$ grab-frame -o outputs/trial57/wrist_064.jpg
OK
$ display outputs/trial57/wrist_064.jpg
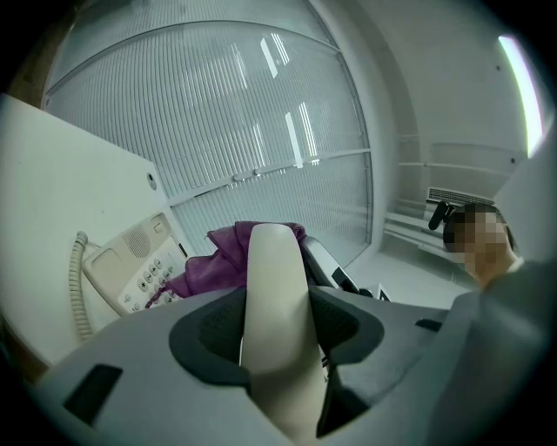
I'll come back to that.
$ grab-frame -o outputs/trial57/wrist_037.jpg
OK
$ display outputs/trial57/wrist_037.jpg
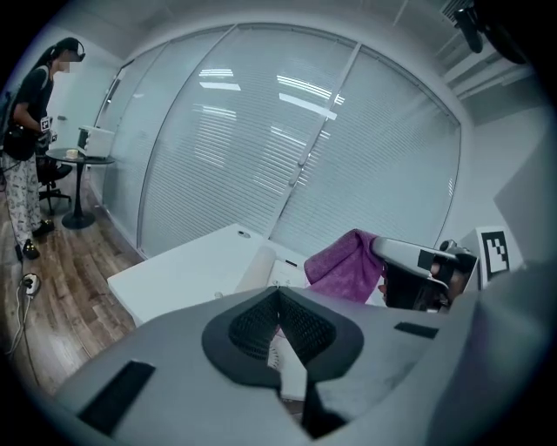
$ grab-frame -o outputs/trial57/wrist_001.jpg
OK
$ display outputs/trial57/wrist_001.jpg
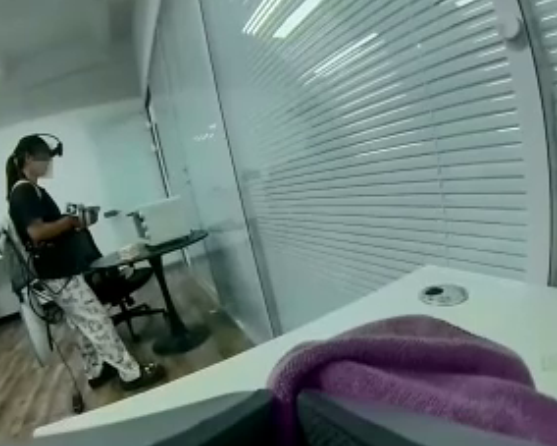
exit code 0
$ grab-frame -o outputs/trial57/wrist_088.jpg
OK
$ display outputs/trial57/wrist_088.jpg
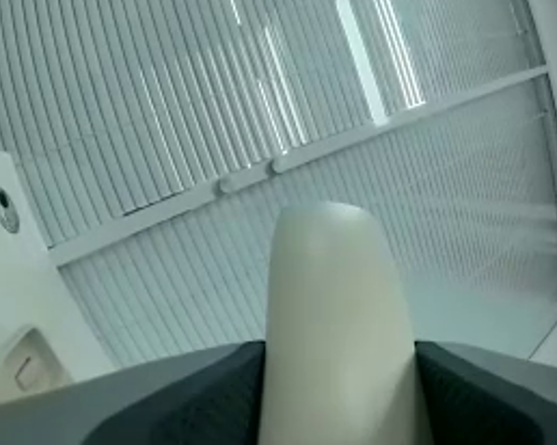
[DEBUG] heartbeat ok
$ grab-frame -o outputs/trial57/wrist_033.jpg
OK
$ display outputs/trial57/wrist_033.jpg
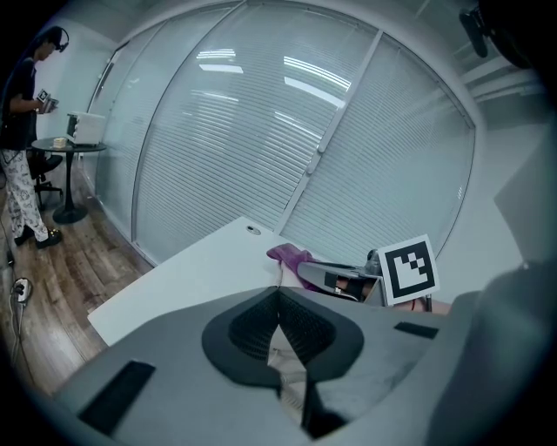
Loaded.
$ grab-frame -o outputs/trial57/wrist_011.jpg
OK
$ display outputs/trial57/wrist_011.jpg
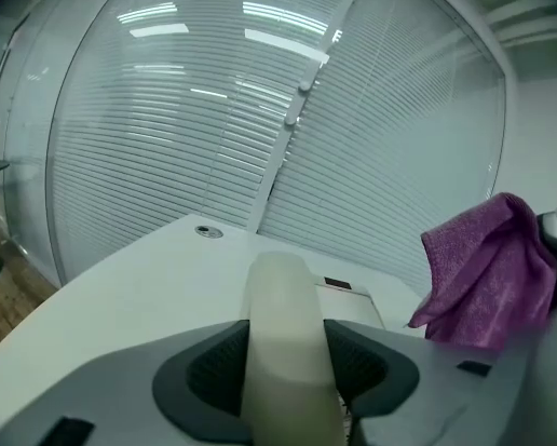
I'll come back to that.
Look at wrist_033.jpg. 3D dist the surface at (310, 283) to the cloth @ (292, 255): 6.8 cm
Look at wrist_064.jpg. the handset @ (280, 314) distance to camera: 7.6 cm
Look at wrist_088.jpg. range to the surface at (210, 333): 65.3 cm
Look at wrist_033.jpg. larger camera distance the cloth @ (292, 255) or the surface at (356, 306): the cloth @ (292, 255)
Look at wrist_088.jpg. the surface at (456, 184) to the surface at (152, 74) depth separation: 28.5 cm
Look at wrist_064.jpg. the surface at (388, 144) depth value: 123.6 cm
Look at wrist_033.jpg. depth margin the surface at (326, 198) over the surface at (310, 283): 40.8 cm
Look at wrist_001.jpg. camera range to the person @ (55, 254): 148.5 cm
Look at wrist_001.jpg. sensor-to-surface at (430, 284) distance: 40.8 cm
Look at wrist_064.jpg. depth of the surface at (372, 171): 113.9 cm
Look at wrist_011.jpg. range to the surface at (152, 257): 22.3 cm
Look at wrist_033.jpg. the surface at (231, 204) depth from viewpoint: 64.1 cm
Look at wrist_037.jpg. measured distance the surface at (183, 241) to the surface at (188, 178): 43.9 cm
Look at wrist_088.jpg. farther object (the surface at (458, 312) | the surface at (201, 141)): the surface at (458, 312)
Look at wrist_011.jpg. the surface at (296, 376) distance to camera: 6.8 cm
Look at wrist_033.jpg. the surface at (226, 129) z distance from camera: 55.2 cm
